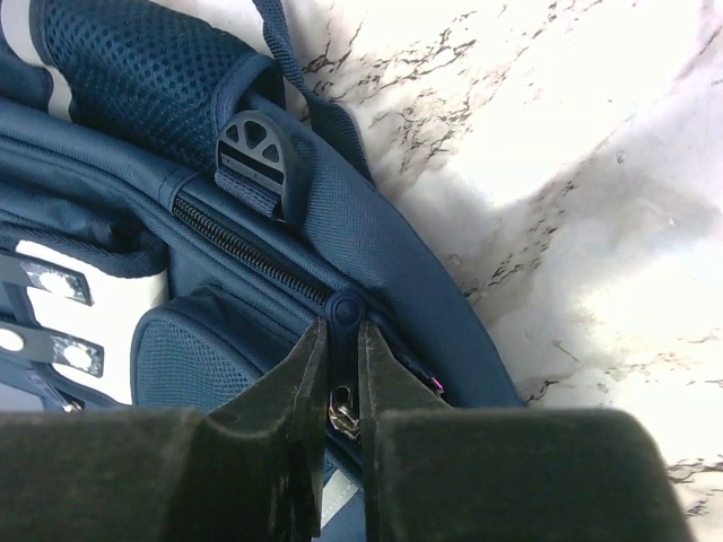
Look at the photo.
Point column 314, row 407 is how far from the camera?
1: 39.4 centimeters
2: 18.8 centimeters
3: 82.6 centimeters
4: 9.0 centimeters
4
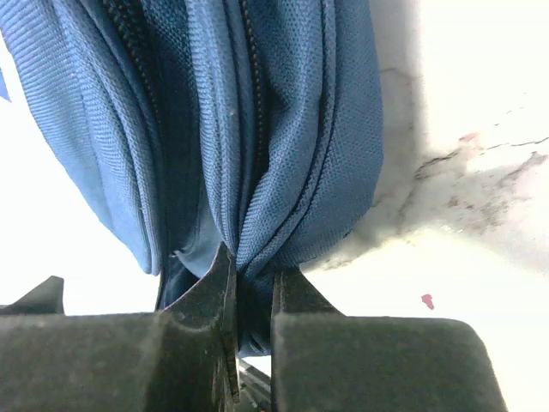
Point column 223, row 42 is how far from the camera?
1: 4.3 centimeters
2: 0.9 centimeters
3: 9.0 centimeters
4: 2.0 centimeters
3
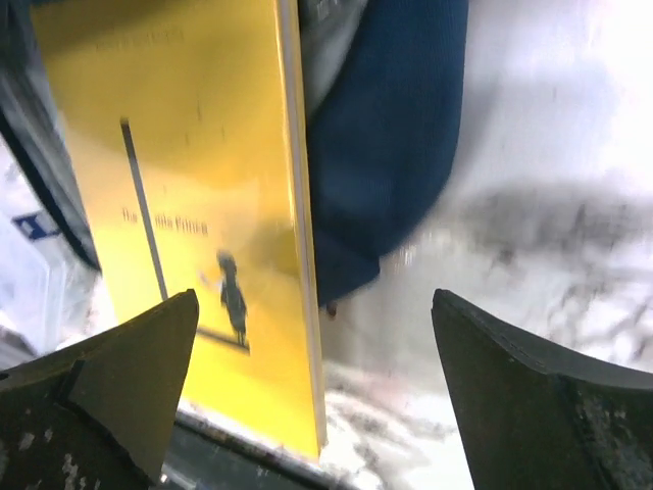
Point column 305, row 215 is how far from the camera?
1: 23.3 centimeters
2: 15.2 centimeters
2
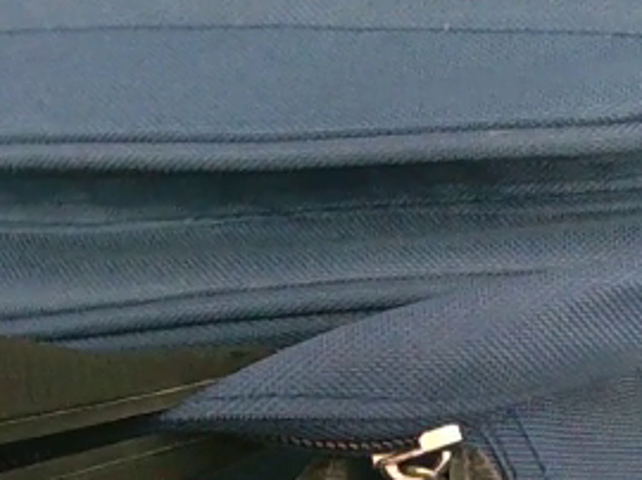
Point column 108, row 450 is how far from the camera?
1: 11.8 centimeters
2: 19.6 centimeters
1
